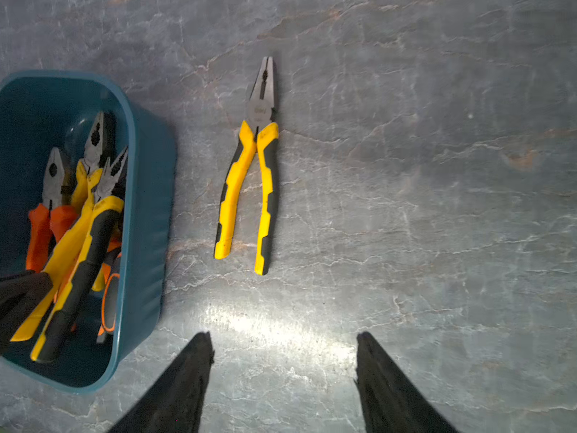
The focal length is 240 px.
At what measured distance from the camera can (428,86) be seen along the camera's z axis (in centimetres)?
19.4

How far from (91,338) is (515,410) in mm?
394

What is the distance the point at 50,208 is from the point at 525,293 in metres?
0.428

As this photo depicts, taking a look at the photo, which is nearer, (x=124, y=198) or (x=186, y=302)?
(x=124, y=198)

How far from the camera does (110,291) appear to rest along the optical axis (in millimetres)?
196

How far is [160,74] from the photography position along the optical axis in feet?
0.790

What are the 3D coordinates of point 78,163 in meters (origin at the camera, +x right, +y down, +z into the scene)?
(-0.233, -0.054, 0.258)

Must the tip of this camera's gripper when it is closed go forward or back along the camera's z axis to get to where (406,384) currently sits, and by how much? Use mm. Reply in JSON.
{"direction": "back", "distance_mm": 26}

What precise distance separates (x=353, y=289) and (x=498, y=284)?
107mm

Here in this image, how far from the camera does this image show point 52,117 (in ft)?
0.779

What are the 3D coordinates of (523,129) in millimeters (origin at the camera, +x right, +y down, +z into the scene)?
(173, -60, 184)

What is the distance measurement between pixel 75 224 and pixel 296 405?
26.1 centimetres

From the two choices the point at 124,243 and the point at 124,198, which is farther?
the point at 124,198

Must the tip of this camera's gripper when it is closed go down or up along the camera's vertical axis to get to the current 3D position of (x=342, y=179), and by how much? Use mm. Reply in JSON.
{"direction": "up", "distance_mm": 79}

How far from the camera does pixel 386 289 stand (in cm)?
20.9

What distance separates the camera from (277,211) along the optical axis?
223 millimetres

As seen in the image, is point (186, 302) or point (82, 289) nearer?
point (82, 289)

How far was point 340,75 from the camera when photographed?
8.12 inches

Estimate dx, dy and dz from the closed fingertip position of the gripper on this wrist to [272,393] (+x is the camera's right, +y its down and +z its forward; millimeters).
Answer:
(-13, 109, 139)

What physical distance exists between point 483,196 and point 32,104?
402 millimetres

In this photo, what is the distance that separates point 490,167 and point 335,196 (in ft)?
0.382

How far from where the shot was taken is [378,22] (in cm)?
19.8

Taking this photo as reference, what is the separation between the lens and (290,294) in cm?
22.6

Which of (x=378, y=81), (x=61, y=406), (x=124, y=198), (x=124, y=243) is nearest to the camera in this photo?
(x=124, y=243)

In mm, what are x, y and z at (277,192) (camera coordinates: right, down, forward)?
(-10, -20, 211)

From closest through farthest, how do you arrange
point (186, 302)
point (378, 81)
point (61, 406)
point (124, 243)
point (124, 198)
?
point (124, 243)
point (378, 81)
point (124, 198)
point (186, 302)
point (61, 406)

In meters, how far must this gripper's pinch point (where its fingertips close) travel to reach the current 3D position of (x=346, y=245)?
0.131
